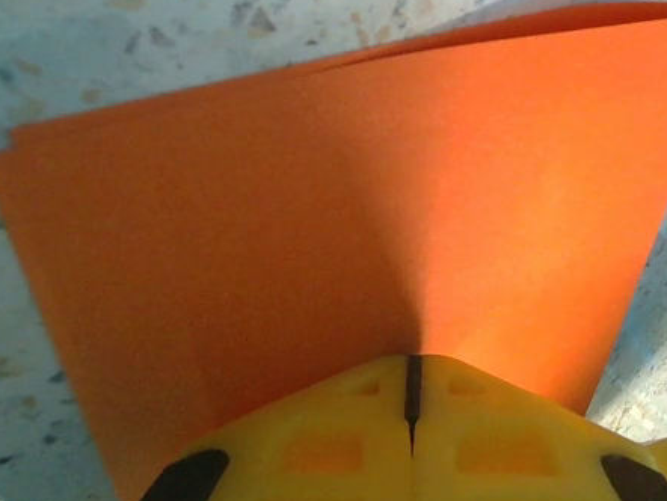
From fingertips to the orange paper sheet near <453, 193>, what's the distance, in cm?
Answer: 3.4 centimeters in a straight line.
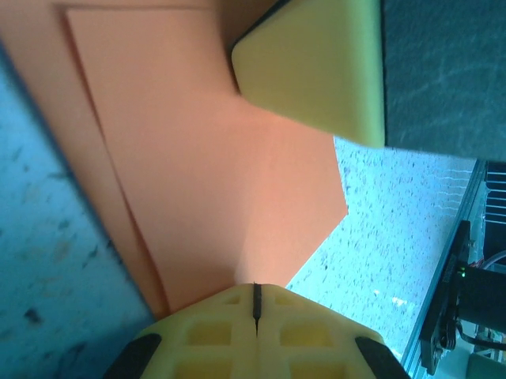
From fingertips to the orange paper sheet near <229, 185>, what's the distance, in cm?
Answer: 3.7 centimeters in a straight line.
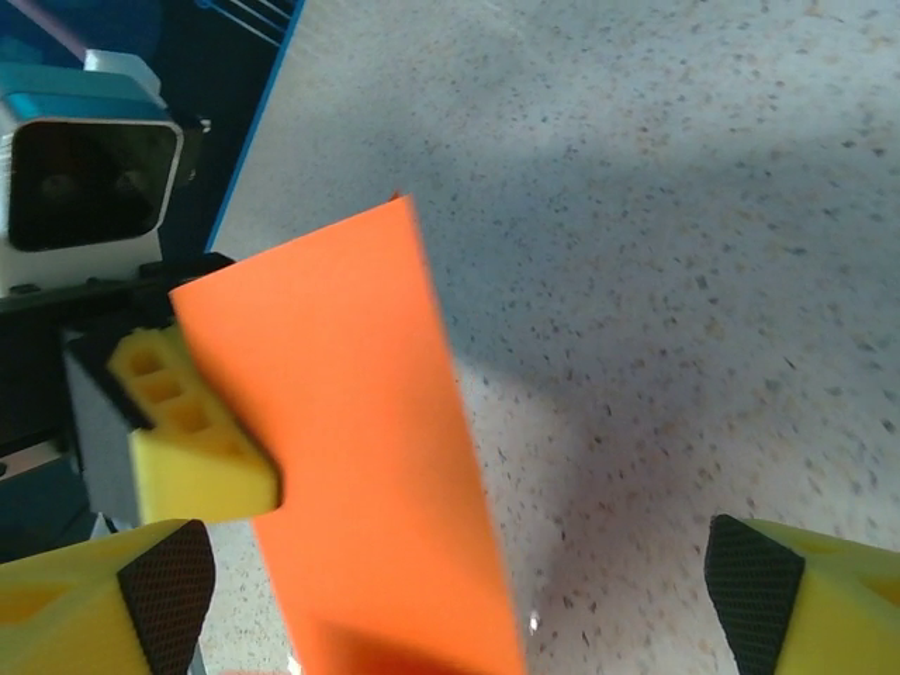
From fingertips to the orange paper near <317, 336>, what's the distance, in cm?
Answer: 5.9 centimeters in a straight line.
